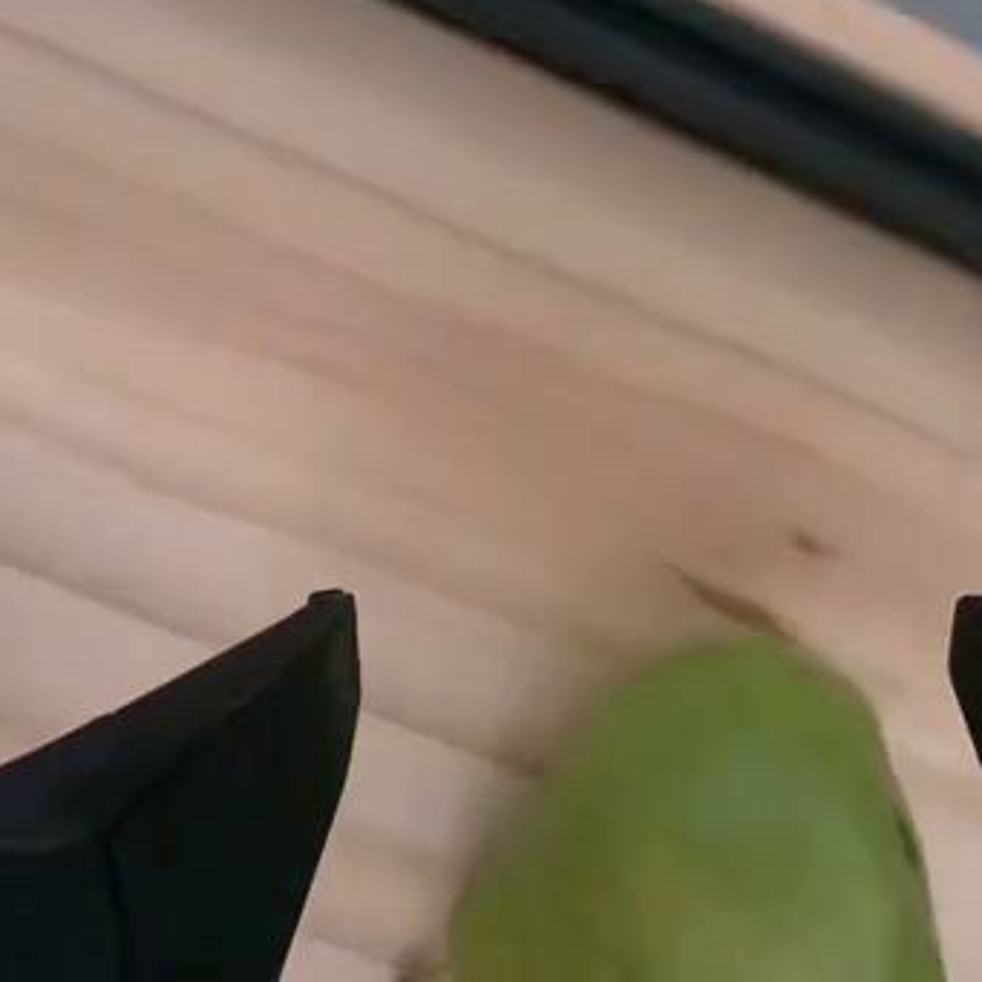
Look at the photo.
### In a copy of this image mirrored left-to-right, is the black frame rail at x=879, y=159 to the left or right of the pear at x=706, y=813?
left

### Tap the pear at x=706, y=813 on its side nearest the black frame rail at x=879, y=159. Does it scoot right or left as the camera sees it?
left

